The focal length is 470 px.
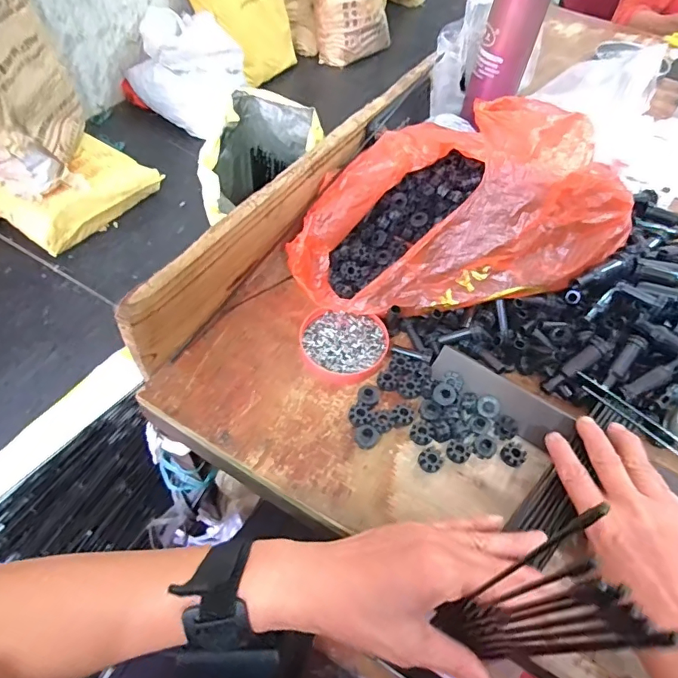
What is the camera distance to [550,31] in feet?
3.189

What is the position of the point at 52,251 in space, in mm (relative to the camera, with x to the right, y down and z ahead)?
(-930, -284, 1540)

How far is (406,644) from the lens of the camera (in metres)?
0.270

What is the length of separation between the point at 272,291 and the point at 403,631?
0.325 metres

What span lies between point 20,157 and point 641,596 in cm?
170.9

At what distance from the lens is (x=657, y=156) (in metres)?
0.675

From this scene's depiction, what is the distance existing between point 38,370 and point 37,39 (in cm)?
97.3

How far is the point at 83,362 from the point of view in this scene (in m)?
1.369

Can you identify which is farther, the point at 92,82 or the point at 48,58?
the point at 92,82

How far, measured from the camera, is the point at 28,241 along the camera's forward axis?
166.6 centimetres

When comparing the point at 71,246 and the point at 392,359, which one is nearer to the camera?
the point at 392,359

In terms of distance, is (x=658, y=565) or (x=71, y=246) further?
(x=71, y=246)

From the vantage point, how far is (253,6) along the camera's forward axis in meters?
2.129

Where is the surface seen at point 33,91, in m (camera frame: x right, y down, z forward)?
(-0.912, -0.741, 1.416)

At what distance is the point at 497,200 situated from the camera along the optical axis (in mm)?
405

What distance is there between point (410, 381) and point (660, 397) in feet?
0.733

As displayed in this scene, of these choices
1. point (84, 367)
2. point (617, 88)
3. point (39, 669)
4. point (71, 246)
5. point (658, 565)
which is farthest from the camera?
point (71, 246)

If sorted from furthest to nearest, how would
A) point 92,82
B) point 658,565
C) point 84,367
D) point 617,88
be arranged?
point 92,82, point 84,367, point 617,88, point 658,565

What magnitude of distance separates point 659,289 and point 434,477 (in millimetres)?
286

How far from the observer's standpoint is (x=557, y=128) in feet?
1.354

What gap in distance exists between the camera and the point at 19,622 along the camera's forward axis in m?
0.259

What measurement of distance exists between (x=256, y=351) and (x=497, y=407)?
22.1cm

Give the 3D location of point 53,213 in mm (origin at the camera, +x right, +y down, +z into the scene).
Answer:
(-922, -405, 1530)
